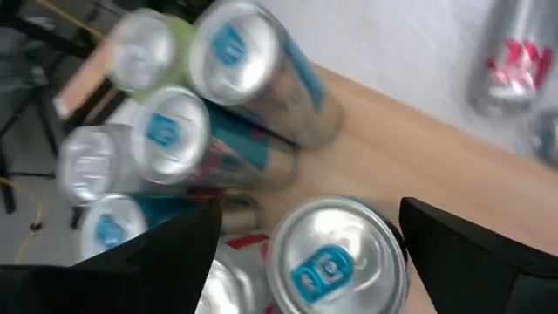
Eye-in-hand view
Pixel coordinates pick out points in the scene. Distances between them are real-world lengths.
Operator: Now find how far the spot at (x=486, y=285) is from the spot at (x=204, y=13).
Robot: 57.8 cm
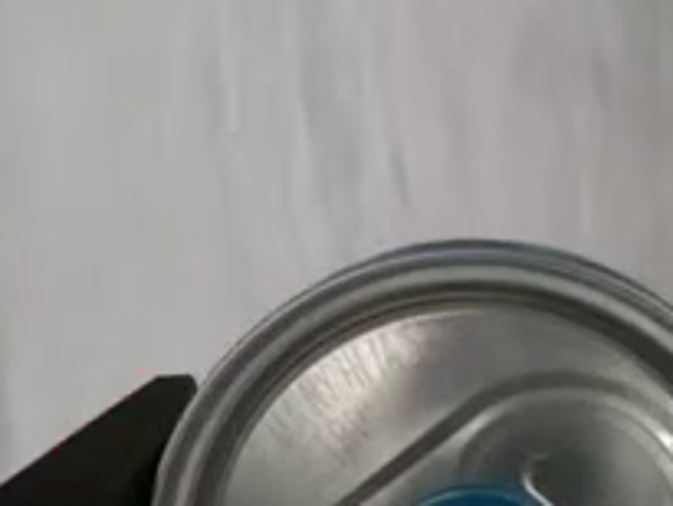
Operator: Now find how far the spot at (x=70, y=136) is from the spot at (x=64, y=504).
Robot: 30.8 cm
